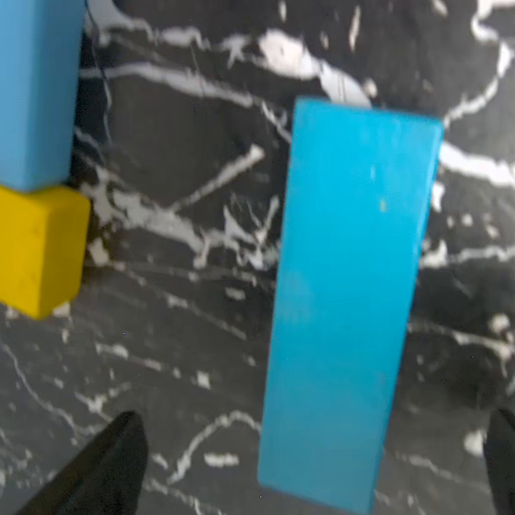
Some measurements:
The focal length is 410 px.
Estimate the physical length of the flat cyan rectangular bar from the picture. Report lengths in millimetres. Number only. 88
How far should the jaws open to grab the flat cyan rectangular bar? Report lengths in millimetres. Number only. 29
